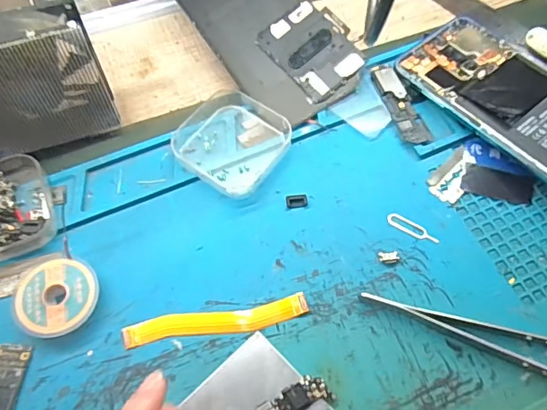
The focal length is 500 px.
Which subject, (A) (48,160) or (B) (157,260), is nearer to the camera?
(B) (157,260)

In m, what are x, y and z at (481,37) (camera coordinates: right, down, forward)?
(0.149, -0.120, 0.357)

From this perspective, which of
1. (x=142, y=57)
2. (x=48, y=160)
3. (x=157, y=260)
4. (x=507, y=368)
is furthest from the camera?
(x=142, y=57)

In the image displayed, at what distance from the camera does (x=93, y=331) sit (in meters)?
0.274

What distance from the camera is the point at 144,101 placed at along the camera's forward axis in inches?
14.20

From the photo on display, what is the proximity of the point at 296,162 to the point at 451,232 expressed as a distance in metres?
0.106

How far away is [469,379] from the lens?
0.845 ft

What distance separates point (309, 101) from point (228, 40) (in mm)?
73

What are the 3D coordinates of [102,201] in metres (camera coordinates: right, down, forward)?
(-0.106, -0.002, 0.316)

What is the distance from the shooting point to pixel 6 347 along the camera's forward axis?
27.2cm

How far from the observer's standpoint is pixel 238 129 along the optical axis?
1.107 feet

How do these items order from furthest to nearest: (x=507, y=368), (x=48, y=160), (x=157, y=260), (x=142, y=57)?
(x=142, y=57)
(x=48, y=160)
(x=157, y=260)
(x=507, y=368)

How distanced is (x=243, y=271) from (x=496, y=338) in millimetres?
145

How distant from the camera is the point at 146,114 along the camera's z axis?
13.97 inches

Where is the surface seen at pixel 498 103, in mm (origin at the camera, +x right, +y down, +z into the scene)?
(145, -66, 320)

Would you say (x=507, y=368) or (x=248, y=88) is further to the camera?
(x=248, y=88)

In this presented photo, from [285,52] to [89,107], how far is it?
0.136 meters

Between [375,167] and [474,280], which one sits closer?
[474,280]

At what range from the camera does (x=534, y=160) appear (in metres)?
0.300

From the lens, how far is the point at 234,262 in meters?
0.295

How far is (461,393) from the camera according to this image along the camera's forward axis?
10.01 inches

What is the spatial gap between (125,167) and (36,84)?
6.9 centimetres

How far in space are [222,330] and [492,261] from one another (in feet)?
0.533
